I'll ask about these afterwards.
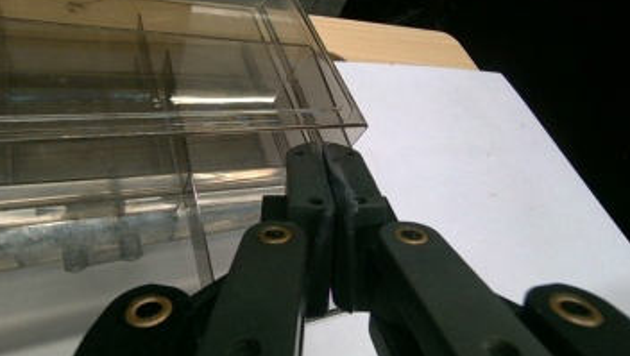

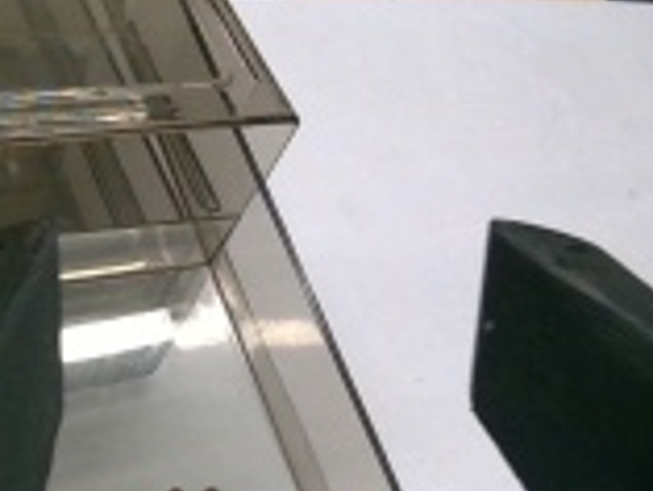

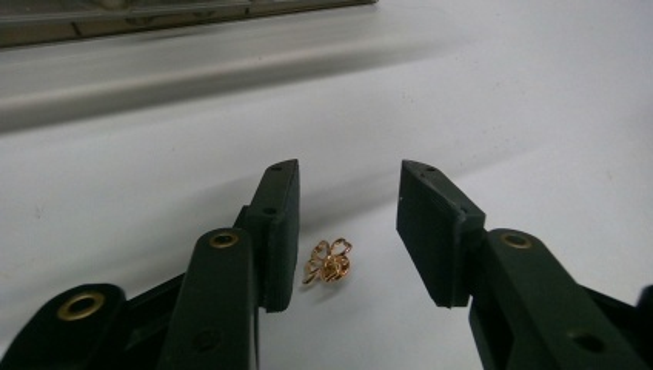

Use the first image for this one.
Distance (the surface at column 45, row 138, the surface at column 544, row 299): 13.6 cm.
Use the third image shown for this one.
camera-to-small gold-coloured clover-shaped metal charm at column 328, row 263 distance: 12.2 cm.
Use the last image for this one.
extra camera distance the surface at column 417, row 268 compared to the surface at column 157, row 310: 2.7 cm.
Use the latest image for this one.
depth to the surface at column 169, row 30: 15.1 cm.
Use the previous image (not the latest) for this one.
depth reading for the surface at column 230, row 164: 17.2 cm.
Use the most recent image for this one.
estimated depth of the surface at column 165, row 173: 12.4 cm.
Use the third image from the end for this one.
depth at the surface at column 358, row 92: 37.1 cm.
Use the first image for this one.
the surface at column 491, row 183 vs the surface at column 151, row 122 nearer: The surface at column 151, row 122.
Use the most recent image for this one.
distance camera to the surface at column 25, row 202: 10.9 cm.
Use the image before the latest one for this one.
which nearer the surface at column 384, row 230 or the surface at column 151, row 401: The surface at column 151, row 401.
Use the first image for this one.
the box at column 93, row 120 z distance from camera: 12.7 cm.
